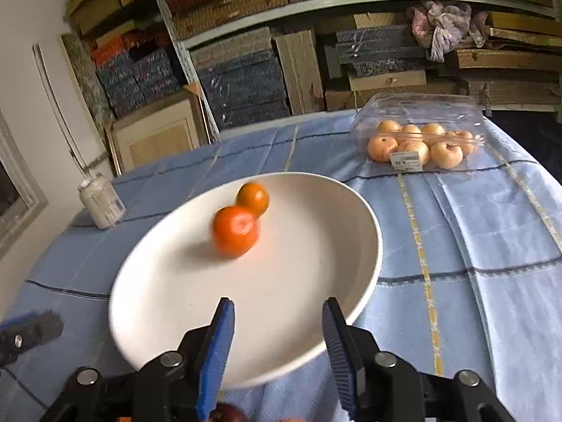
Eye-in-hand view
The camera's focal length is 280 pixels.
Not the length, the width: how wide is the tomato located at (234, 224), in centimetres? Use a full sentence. The tomato located at (234, 224) has a width of 4.6 centimetres.
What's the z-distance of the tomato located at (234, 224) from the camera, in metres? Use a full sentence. The tomato located at (234, 224) sits 0.266 metres from the camera.
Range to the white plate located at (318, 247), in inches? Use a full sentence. The distance from the camera to the white plate located at (318, 247) is 10.3 inches.
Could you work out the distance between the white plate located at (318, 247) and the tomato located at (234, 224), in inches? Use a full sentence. Going straight from the white plate located at (318, 247) to the tomato located at (234, 224) covers 3.2 inches.
